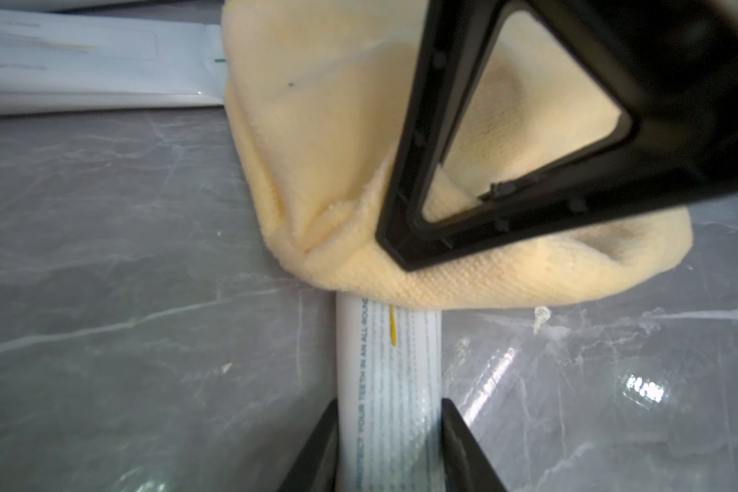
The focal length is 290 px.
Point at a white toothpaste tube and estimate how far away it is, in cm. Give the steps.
Location: (388, 339)
Edges: (338, 402), (440, 402)
Apparent size = 440 - 338 = 102 px
Actual size ~ 3.1 cm
Depth = focal length * actual size / apparent size = 290 * 3.1 / 102 = 8.8 cm
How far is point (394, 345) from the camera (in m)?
0.091
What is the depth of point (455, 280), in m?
0.082
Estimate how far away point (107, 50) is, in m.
0.115
